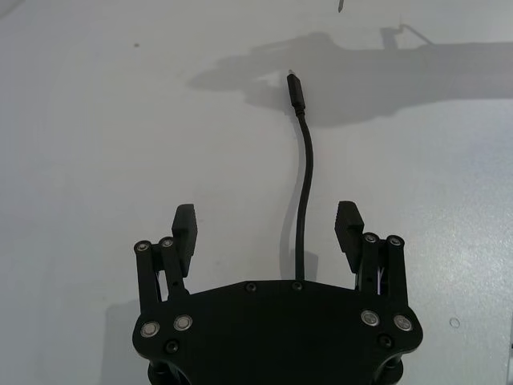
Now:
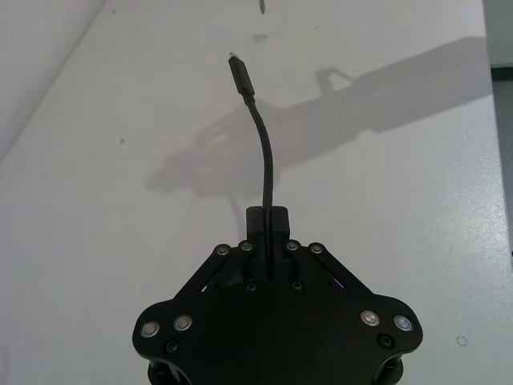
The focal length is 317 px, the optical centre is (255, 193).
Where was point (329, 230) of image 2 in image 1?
[349, 191]
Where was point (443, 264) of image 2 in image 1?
[454, 253]
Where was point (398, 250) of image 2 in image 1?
[414, 229]
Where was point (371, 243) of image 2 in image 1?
[388, 215]
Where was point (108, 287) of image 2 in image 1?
[104, 183]
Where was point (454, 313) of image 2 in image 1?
[455, 299]
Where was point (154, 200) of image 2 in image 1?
[173, 114]
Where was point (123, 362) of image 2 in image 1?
[103, 259]
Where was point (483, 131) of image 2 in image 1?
out of view
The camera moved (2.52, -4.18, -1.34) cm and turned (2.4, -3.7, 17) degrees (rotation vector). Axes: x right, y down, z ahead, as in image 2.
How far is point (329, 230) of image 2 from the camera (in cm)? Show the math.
Match in image 1: (349, 191)
Lens distortion: small
Corrected for the turn = (349, 191) rotated by (-2.4, 3.7, -17) degrees = (368, 173)
Disparity in y = 173 - 230 = -57 px
Pixels from centre = 173 - 193 = -20 px
Depth = (focal length × move down - pixels from centre × move ahead) / disparity = (317 × (-4.18) - (-20) × (-1.34)) / (-57) = (-1325.06 - 26.8) / (-57) = -1351.86 / (-57) = 23.7 cm
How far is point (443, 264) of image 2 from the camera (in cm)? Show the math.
Match in image 1: (454, 253)
Lens distortion: small
Corrected for the turn = (454, 253) rotated by (-2.4, 3.7, -17) degrees = (496, 202)
Disparity in y = 202 - 264 = -62 px
Pixels from centre = 202 - 193 = 9 px
Depth = (focal length × move down - pixels from centre × move ahead) / disparity = (317 × (-4.18) - 9 × (-1.34)) / (-62) = (-1325.06 - (-12.06)) / (-62) = -1313 / (-62) = 21.2 cm
